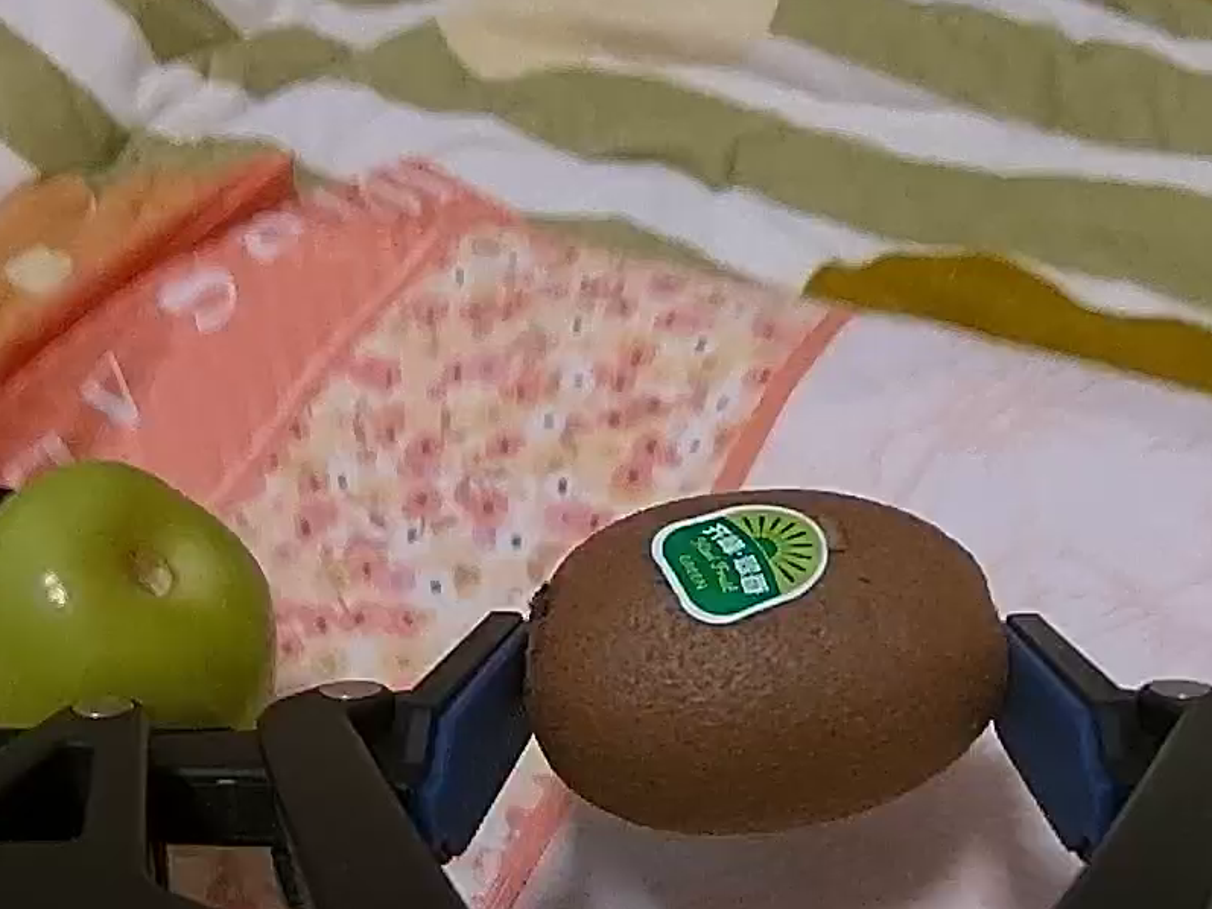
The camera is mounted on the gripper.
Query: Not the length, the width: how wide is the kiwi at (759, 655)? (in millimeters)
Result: It measures about 56 millimeters.
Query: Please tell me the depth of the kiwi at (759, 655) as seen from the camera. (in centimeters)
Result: 11.9 centimeters from the camera.
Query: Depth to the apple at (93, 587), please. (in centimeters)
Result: Close to 13.2 centimeters.
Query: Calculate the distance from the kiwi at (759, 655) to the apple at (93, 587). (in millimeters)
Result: Just about 90 millimeters.
